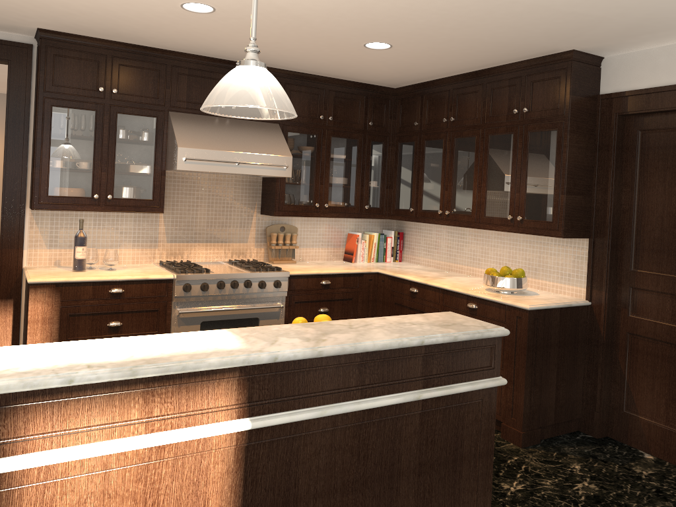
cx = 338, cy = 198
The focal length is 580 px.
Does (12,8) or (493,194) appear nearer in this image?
(12,8)

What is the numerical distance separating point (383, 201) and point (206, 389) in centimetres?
406

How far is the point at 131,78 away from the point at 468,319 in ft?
10.6

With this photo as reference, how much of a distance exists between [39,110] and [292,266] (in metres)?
2.29

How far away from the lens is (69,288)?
389 cm

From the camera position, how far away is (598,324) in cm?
396

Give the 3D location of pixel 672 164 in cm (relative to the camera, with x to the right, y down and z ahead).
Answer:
(211, -21, 368)

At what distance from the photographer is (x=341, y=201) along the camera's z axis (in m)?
5.32

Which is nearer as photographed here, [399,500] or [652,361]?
[399,500]

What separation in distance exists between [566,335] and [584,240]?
0.67 metres

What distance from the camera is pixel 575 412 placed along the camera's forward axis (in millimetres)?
4003

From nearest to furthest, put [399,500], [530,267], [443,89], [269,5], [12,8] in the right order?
[399,500] < [269,5] < [12,8] < [530,267] < [443,89]

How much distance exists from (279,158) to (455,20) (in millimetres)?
1865

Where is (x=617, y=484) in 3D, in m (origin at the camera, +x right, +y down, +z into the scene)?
(1.58, 1.61, 3.28)

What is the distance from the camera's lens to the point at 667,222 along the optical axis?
145 inches

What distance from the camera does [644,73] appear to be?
3763mm

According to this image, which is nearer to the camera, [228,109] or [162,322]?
[228,109]

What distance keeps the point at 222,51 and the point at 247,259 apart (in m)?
1.82

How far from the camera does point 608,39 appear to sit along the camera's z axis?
11.8 ft

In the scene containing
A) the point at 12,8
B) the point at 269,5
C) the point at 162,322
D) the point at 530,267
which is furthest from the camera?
the point at 530,267

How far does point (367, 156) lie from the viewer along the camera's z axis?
17.8ft

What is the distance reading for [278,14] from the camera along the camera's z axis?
3.43 m

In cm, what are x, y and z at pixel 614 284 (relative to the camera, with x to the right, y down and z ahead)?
(188, 59, 396)
